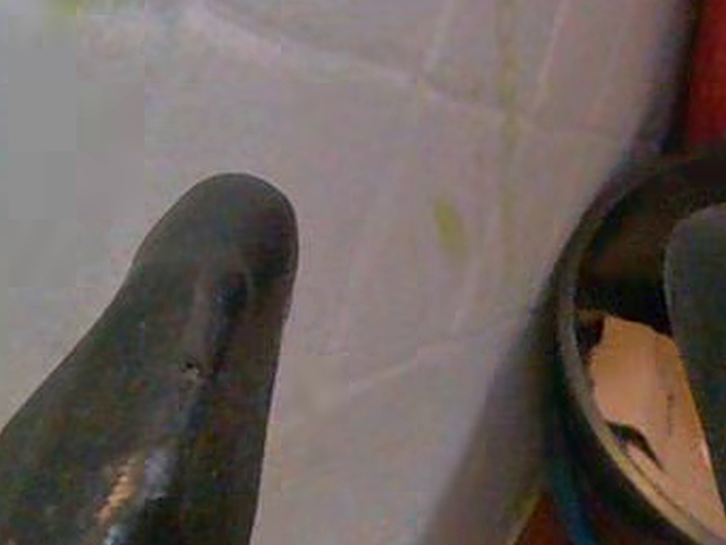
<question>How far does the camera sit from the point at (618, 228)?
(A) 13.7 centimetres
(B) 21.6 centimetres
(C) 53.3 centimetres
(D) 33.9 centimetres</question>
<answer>(C)</answer>
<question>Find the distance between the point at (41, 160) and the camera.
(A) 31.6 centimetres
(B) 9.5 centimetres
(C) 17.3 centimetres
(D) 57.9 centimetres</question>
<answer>(C)</answer>
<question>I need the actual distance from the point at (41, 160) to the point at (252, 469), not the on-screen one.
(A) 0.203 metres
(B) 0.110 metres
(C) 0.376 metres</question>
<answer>(B)</answer>
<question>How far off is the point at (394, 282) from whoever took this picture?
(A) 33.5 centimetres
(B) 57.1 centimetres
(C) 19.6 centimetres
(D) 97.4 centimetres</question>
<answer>(A)</answer>
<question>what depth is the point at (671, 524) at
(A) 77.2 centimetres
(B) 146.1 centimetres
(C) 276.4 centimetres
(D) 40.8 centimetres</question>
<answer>(D)</answer>
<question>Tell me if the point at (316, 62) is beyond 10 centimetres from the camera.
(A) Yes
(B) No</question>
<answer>(A)</answer>
